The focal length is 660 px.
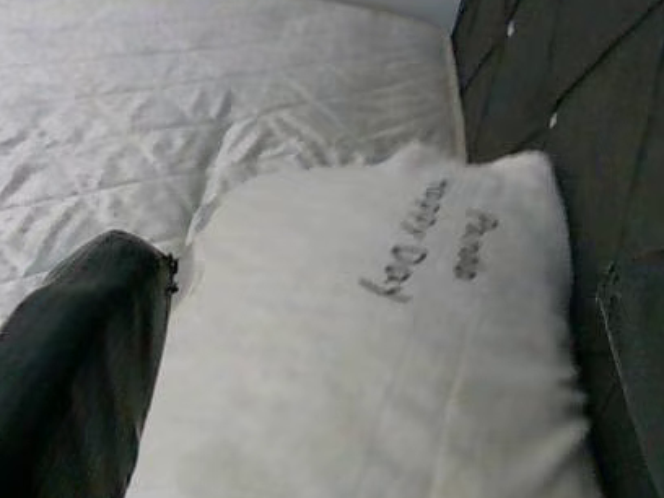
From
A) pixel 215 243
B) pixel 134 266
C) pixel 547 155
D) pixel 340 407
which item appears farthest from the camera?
pixel 547 155

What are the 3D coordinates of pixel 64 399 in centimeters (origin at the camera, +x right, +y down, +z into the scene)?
(-2.6, 1.4, 6.4)

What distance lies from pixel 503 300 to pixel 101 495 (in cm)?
36.1

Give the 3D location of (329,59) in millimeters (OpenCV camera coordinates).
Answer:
(-3, -299, 1036)

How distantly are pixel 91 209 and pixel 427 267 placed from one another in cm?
39.8

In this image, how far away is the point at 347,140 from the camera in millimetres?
869

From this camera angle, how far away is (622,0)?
50.7 cm

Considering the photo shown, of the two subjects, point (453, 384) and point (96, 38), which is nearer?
point (453, 384)

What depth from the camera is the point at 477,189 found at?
1.671ft

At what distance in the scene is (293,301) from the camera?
0.393 m

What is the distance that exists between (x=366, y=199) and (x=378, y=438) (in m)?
0.217

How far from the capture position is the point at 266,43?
3.412ft

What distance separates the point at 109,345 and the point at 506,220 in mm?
435

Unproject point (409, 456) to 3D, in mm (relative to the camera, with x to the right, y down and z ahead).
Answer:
(37, 98, 313)

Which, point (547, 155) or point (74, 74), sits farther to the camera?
point (74, 74)

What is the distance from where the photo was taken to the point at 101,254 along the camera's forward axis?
8.4cm

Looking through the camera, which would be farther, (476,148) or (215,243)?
(476,148)

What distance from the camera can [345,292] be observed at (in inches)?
15.69

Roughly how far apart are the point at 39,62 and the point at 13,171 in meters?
0.248

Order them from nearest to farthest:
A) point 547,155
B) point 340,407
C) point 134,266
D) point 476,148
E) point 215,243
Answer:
point 134,266 < point 340,407 < point 215,243 < point 547,155 < point 476,148

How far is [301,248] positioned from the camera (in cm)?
44.0

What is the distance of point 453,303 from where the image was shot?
0.398 m

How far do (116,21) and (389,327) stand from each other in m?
0.823
